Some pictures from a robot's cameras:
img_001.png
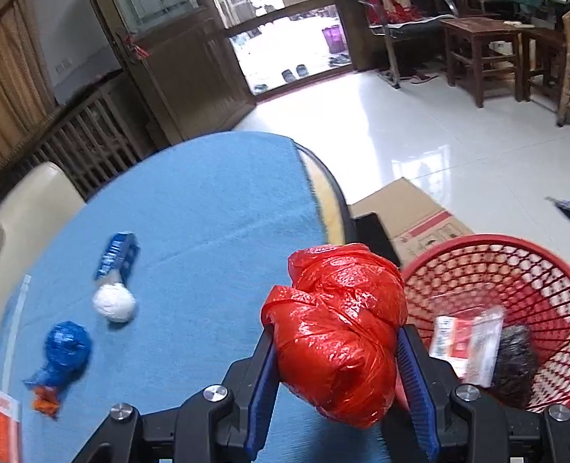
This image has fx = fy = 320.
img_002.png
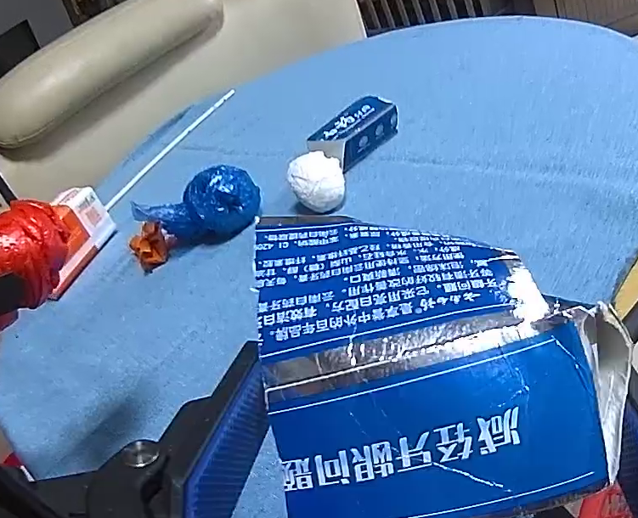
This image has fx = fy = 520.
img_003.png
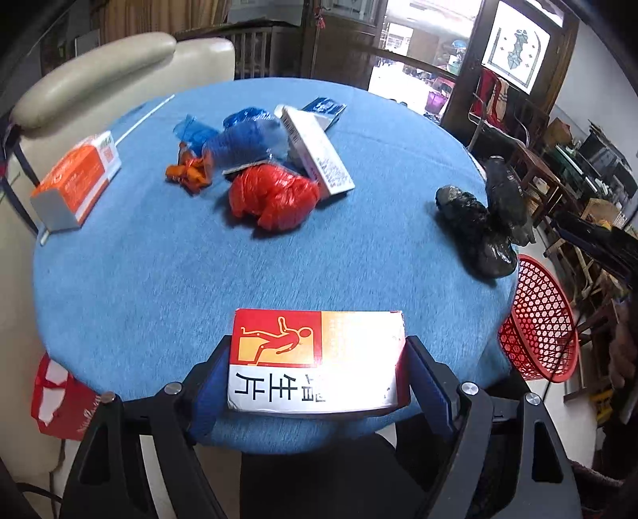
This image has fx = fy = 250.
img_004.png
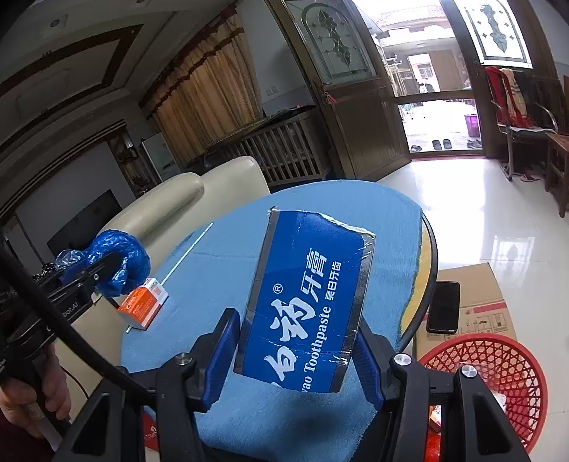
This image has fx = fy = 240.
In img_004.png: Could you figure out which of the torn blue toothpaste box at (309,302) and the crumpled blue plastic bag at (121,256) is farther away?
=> The crumpled blue plastic bag
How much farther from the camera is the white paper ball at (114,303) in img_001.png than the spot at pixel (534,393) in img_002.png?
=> 275 mm
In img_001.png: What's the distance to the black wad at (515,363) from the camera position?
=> Approximately 274 mm
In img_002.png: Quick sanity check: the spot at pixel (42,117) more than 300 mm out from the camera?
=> Yes
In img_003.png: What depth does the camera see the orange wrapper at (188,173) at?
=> Approximately 221 mm
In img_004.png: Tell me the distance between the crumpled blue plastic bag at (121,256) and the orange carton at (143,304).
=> Approximately 407 mm
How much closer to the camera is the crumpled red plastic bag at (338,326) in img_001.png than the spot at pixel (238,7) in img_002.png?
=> 886 mm
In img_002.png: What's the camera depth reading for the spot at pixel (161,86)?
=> Approximately 917 mm
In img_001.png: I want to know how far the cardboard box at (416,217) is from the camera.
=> Approximately 553 mm
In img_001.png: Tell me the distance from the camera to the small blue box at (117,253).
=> Approximately 430 mm
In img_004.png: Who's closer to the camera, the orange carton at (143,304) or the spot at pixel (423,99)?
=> The orange carton at (143,304)
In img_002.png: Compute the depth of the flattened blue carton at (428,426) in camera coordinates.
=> Approximately 88 mm
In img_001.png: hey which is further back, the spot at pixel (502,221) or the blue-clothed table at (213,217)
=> The spot at pixel (502,221)
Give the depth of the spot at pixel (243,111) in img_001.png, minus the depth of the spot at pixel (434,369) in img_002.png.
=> 2387 mm
